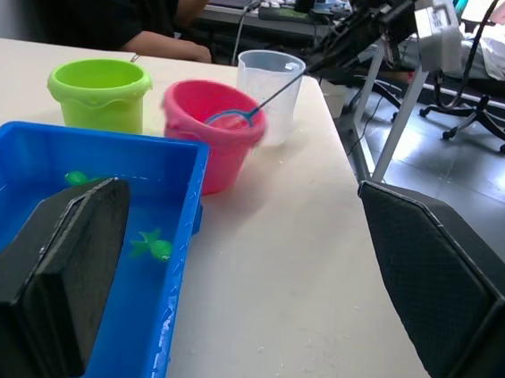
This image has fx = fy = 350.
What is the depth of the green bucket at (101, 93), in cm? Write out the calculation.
Physical size ~ 9.3 cm
Edge pixels: (49, 88), (142, 98)
Apparent size = sqrt((142 - 49)**2 + (98 - 88)**2) = 94 px
Depth = focal length * physical size / apparent size = 350 * 9.3 / 94 = 34.6 cm
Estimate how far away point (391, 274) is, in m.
0.08
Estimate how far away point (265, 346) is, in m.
0.24
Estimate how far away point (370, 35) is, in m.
0.33
